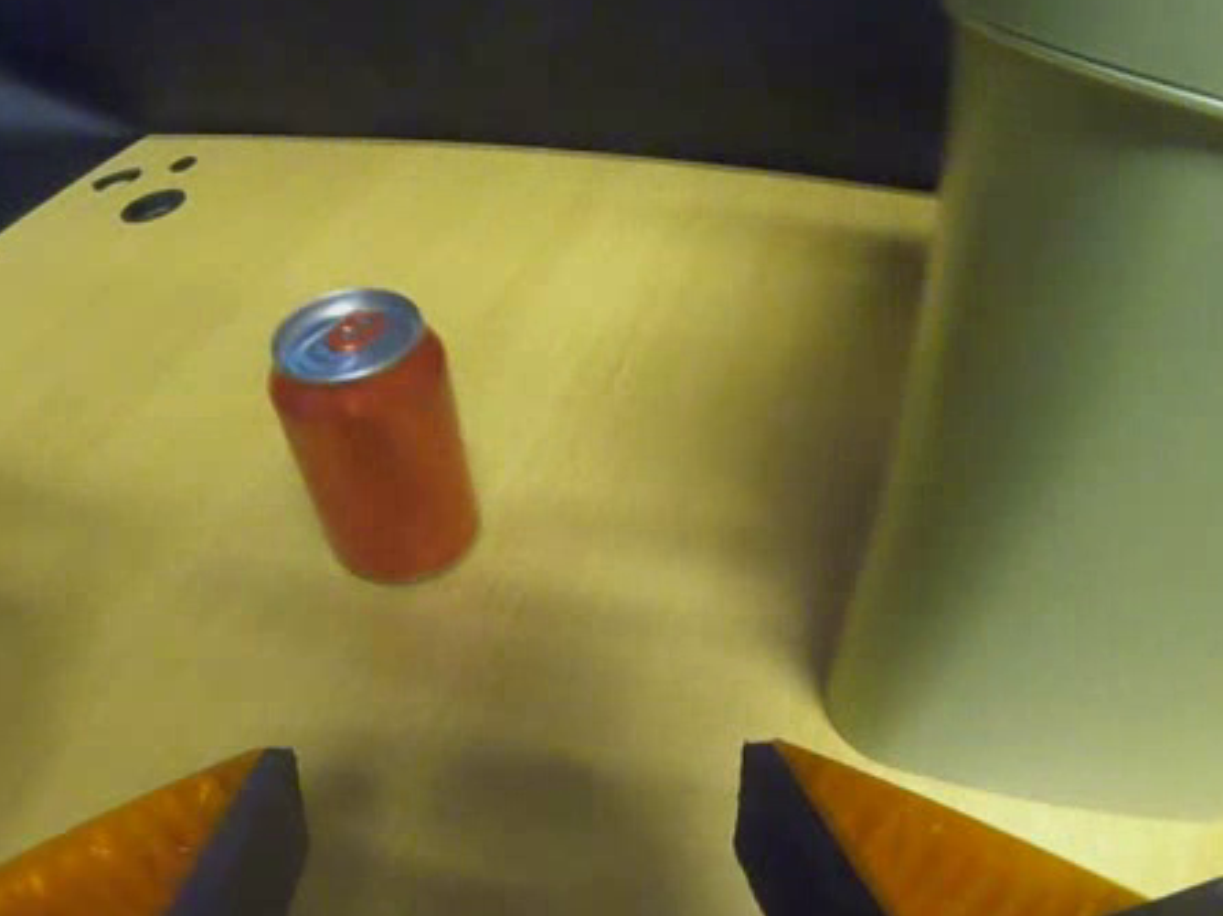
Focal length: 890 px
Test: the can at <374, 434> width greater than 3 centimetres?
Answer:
Yes.
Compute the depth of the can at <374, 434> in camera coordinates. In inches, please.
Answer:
The camera is 11.2 inches from the can at <374, 434>.
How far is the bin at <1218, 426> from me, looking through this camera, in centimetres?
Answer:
The bin at <1218, 426> sits about 11.8 centimetres away.
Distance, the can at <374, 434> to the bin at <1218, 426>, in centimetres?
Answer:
Best guess: 23.7 centimetres.
